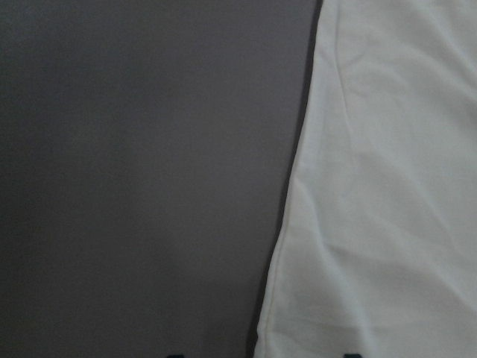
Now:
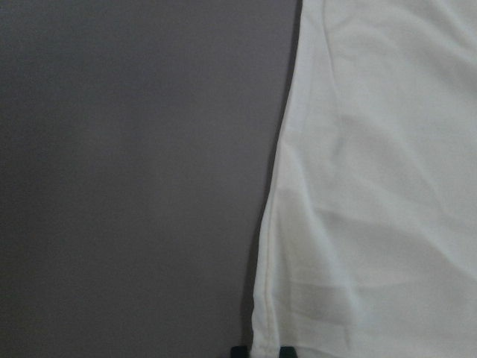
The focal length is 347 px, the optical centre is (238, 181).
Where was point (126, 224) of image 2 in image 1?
[136, 259]
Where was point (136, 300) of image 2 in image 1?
[145, 338]
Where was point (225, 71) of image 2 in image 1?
[238, 106]
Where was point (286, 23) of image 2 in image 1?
[299, 59]
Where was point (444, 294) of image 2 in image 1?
[457, 335]
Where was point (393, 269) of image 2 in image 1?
[406, 308]
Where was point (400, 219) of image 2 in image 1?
[413, 258]
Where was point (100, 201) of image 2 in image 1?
[110, 234]
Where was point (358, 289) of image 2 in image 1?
[372, 329]
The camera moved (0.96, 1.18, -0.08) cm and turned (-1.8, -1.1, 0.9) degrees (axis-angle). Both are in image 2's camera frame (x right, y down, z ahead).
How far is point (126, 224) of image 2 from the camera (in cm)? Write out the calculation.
Match in image 1: (136, 259)
Lens distortion: small
With the camera's turn undone = (136, 259) rotated by (1.8, 1.1, -0.9) degrees = (145, 249)
Shift in y = 249 - 224 = 25 px
Pixels from centre = 249 - 181 = 68 px
Depth = (focal length * move down - pixels from centre * move ahead) / shift = (347 * 1.18 - 68 * (-0.08)) / 25 = (409.46 - (-5.44)) / 25 = 414.9 / 25 = 16.6 cm
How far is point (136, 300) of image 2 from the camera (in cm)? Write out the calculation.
Match in image 1: (145, 338)
Lens distortion: small
With the camera's turn undone = (145, 338) rotated by (1.8, 1.1, -0.9) degrees = (156, 326)
Shift in y = 326 - 300 = 26 px
Pixels from centre = 326 - 181 = 145 px
Depth = (focal length * move down - pixels from centre * move ahead) / shift = (347 * 1.18 - 145 * (-0.08)) / 26 = (409.46 - (-11.6)) / 26 = 421.06 / 26 = 16.2 cm
